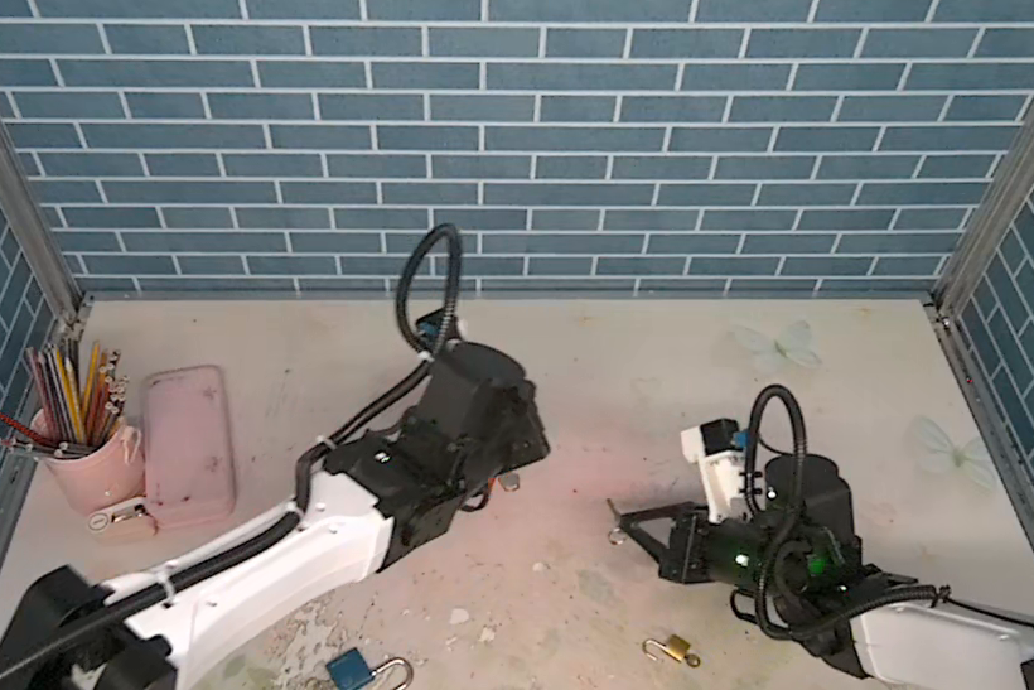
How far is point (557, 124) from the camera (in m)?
1.067
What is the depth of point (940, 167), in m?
1.123
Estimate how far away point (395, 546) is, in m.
0.618
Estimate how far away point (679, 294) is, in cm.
127.9
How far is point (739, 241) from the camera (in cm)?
121.1
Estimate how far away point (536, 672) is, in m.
0.910
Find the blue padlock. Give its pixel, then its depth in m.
(349, 672), 0.894 m
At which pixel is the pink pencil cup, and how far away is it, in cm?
(110, 474), 98.5 cm
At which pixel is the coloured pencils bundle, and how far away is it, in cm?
(77, 401), 97.1 cm
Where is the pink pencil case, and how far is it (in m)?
(184, 408), 1.100 m
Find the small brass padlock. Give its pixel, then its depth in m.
(673, 646), 0.926 m
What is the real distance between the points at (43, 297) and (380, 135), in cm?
51.6
